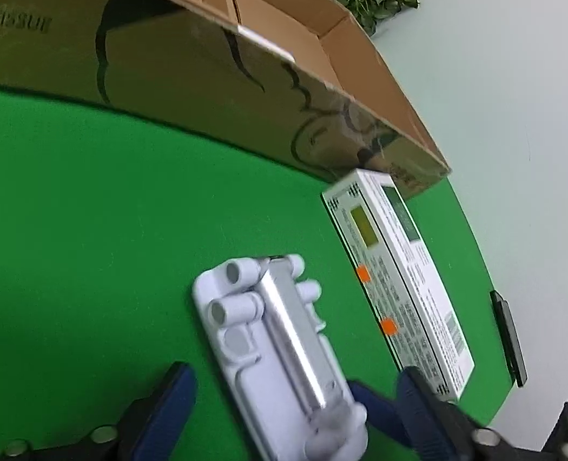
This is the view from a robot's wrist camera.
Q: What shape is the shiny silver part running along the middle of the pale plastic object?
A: A long cylinder
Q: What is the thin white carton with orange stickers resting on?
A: It is resting on the green surface.
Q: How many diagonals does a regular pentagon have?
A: A regular pentagon has five diagonals.
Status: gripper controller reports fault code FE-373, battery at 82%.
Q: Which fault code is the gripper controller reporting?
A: FE-373
Q: please estimate depth for the spot seen at <277, 364>
Report lengths in inches.
A: 5.1 inches.
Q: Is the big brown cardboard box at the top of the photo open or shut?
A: Open
Q: distance between the spot seen at <277, 364> and the spot at pixel <86, 39>, in inches?
A: 6.6 inches.
Q: Is the spot at pixel <79, 226> nearer than 11 inches to the camera or not?
A: Yes.
Q: which one is more distant the spot at pixel <541, 254> or the spot at pixel <251, 264>
A: The spot at pixel <541, 254>.
